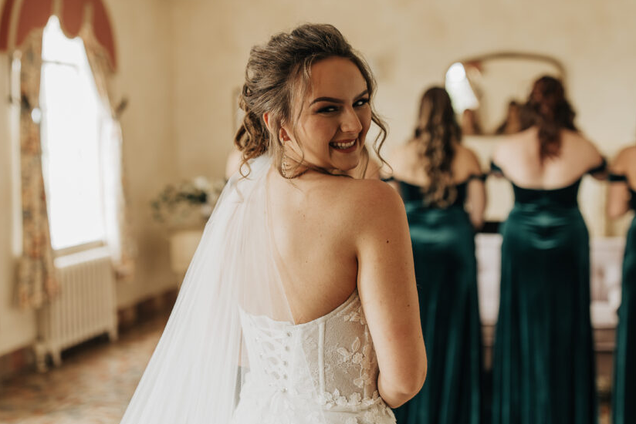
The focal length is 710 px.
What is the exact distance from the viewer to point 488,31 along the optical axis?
6.09m

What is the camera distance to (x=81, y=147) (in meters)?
5.50

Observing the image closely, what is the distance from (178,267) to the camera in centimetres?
600

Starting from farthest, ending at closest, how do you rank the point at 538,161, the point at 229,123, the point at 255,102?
1. the point at 229,123
2. the point at 538,161
3. the point at 255,102

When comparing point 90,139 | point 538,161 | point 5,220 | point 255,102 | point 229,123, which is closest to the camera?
point 255,102

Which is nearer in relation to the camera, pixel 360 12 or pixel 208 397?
pixel 208 397

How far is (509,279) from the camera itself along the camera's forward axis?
3.36m

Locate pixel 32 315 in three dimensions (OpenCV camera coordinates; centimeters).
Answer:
(-194, 71, 489)

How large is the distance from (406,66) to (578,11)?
59.3 inches

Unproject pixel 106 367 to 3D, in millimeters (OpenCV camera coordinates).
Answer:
(-1455, 1069, 4937)

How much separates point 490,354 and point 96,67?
3.60 meters

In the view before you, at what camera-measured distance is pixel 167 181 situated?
6.78 meters

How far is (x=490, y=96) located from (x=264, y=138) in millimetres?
5084

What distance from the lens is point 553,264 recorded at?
3250 mm

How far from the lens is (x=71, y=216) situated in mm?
5375

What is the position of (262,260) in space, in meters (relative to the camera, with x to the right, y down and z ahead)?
(-0.10, 0.09, 1.28)

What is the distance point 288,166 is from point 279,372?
1.30 feet

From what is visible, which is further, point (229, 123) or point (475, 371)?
point (229, 123)

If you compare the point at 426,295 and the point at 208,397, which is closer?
the point at 208,397

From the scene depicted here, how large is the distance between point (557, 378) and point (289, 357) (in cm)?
238

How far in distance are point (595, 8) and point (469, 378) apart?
3.80 metres

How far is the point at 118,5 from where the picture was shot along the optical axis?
19.5 feet

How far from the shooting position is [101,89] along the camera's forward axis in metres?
5.57
